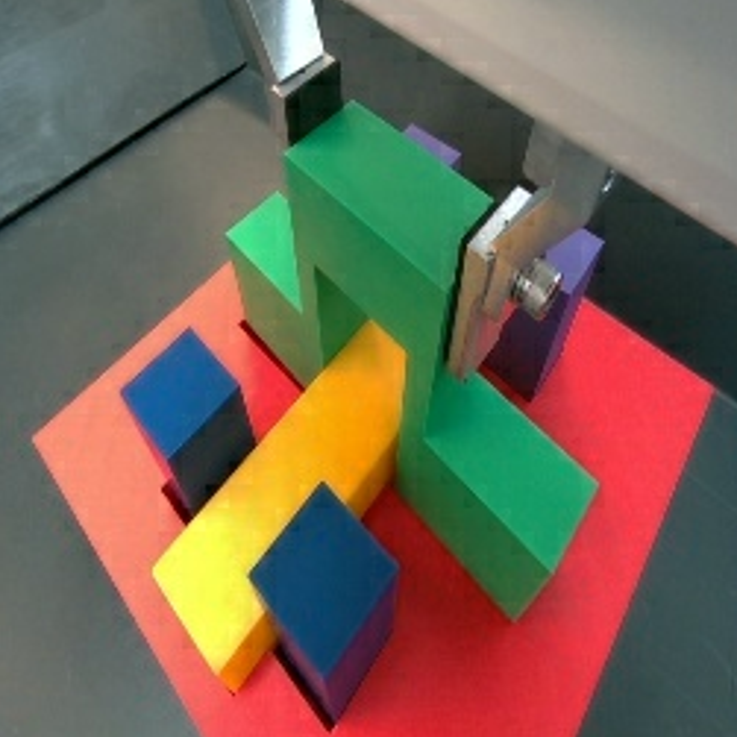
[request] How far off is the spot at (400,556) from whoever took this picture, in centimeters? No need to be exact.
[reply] 18 cm.
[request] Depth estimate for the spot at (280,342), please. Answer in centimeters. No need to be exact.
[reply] 22 cm.
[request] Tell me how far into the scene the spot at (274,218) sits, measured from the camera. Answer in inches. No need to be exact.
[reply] 8 in.
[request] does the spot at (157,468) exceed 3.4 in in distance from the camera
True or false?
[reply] True.
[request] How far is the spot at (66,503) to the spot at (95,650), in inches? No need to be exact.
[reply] 3 in.
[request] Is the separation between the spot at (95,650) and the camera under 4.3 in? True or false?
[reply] False.
